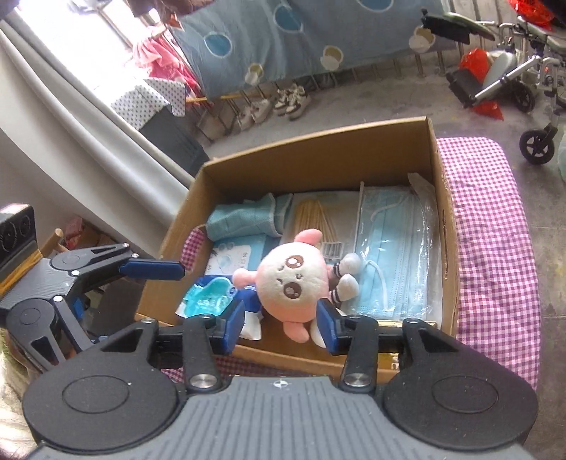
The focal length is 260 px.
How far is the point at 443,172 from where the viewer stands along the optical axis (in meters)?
0.212

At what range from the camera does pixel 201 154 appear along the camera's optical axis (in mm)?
1606

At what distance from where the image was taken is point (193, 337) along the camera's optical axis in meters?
0.079

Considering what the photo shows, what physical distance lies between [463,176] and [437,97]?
3.730 feet

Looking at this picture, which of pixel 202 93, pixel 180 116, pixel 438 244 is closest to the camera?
pixel 438 244

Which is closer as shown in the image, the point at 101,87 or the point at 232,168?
the point at 232,168

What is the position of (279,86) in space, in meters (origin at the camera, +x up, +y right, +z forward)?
(1.089, -0.016, 1.626)

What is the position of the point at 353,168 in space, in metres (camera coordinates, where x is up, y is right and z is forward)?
(0.103, 0.101, 0.351)

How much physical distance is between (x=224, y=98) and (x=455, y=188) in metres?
1.964

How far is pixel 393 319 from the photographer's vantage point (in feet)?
0.857

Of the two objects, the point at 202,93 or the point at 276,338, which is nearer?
the point at 276,338

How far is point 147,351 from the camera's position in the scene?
6.8 centimetres

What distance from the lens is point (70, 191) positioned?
88.8cm

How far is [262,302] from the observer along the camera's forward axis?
30.4 centimetres

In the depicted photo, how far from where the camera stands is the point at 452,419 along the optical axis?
0.036m

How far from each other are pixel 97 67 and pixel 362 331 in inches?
91.85

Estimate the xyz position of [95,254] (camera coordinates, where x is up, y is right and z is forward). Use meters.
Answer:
(-0.012, -0.170, 0.198)

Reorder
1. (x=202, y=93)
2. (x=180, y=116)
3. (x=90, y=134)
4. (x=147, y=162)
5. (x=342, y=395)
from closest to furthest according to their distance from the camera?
1. (x=342, y=395)
2. (x=90, y=134)
3. (x=147, y=162)
4. (x=180, y=116)
5. (x=202, y=93)

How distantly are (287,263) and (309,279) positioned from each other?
31 mm

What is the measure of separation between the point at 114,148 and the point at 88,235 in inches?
20.60

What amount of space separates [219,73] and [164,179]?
101.3 cm

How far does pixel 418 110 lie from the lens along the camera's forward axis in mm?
1074

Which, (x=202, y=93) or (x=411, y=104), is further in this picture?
(x=202, y=93)
